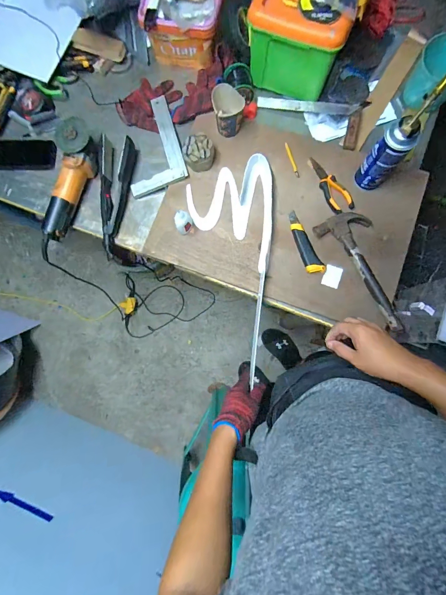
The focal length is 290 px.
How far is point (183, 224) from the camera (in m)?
0.677
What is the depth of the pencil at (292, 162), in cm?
74.4
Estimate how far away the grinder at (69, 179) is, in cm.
72.7
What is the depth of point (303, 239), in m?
0.694
